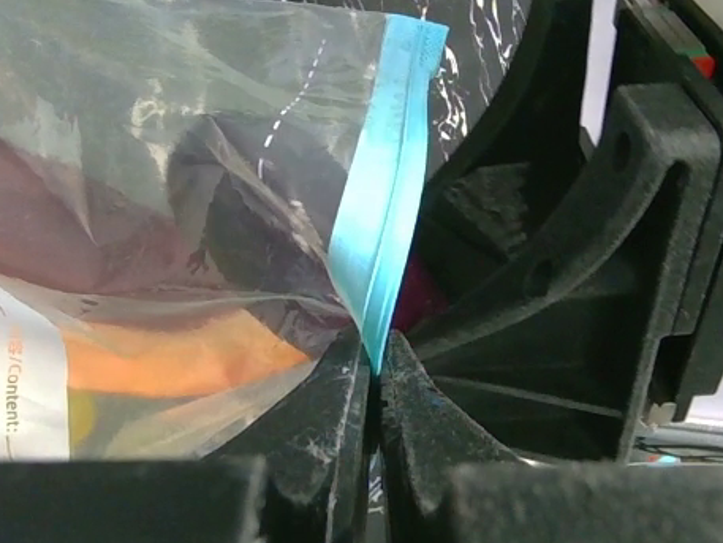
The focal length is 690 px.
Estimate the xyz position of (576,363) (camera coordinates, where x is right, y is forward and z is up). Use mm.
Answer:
(53, 166, -22)

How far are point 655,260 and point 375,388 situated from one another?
0.07m

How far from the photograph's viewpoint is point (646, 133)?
0.383ft

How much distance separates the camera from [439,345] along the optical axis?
0.533 feet

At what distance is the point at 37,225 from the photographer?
0.601ft

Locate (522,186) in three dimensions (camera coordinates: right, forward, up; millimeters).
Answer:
(47, 196, 25)

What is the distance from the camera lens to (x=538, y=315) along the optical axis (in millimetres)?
157

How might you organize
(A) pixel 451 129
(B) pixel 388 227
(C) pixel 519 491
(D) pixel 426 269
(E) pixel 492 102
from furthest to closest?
(A) pixel 451 129, (D) pixel 426 269, (E) pixel 492 102, (B) pixel 388 227, (C) pixel 519 491

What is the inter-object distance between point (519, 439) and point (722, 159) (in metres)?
0.09

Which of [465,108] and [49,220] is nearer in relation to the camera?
[49,220]

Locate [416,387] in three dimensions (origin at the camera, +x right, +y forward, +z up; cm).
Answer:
(0.8, 10.2, -1.7)

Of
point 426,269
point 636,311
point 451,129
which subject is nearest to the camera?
point 636,311

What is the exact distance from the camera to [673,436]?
2.775 ft

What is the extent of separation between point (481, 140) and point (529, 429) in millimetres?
79

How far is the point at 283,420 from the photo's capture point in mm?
90

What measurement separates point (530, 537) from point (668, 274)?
0.12 metres

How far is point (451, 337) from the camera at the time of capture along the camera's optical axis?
0.16 metres

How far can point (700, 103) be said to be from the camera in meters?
0.12

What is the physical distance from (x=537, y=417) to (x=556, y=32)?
0.10 m

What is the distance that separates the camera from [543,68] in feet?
0.57

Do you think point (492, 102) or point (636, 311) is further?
point (492, 102)

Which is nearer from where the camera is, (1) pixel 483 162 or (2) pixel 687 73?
(2) pixel 687 73
